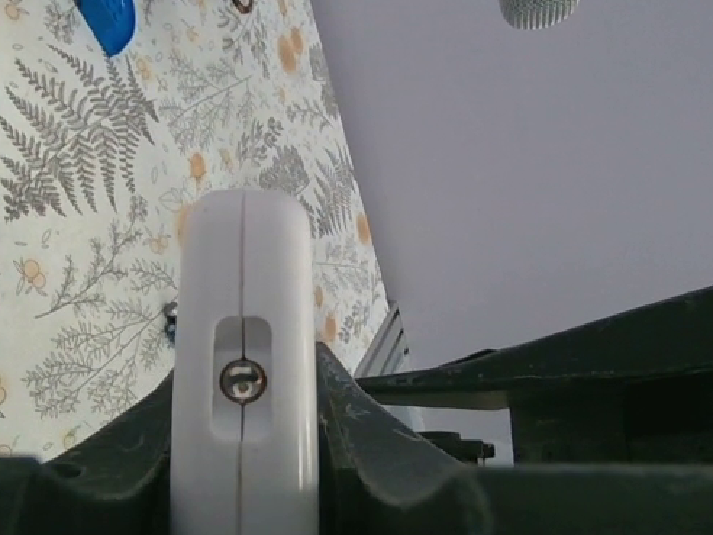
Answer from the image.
For this image, determine the depth of the surface at column 116, row 286. I need it in cm. Reply in plain English.
36.4cm or so.
The surface at column 691, row 268 nearer to the lens than the surface at column 361, row 498? (yes/no)
No.
What's the distance from my viewpoint to the surface at column 12, row 532? I need it in cm. Reply in plain English.
That's 3.4cm.
Work out which of the surface at column 148, row 290 and the surface at column 455, row 157 is closer to the camera. Reply in plain English.
The surface at column 148, row 290 sits closer.
Compute the depth of the surface at column 361, row 19 in camera coordinates. I need it in cm. Reply in plain English.
Looks like 74.8cm.
How far is the surface at column 455, row 157 located from the surface at column 361, row 19? I need it in cm. Reply in plain English.
I'd say 19.9cm.
